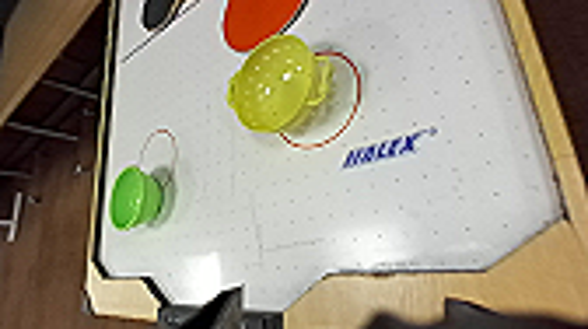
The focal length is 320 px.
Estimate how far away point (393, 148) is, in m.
0.316
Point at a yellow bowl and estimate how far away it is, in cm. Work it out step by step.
Pixel: (274, 82)
Endpoints: (241, 122), (310, 53)
Size in pixels = sqrt((310 - 241)**2 + (122 - 53)**2) = 98 px
Real size ~ 12.0 cm
Depth = focal length * real size / size in pixels = 320 * 12.0 / 98 = 39.2 cm
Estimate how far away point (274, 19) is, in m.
0.451
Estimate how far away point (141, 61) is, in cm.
71.3
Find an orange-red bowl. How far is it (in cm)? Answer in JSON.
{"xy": [260, 19], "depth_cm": 47.2}
